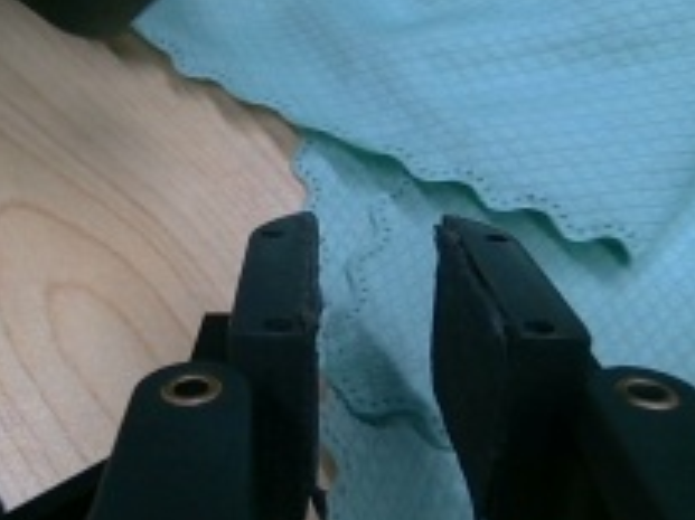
viewer distance to the spot at column 92, row 327: 126 millimeters
viewer distance to the spot at column 119, row 182: 141 millimeters
viewer distance to the spot at column 585, row 21: 135 millimeters
viewer distance to the spot at column 522, row 498: 73 millimeters
viewer distance to the spot at column 293, row 310: 78 millimeters
viewer distance to the spot at column 407, row 88: 139 millimeters
the spot at column 293, row 310–the spot at column 407, row 88 distance: 74 millimeters
the spot at column 72, row 397 depth estimate: 119 millimeters
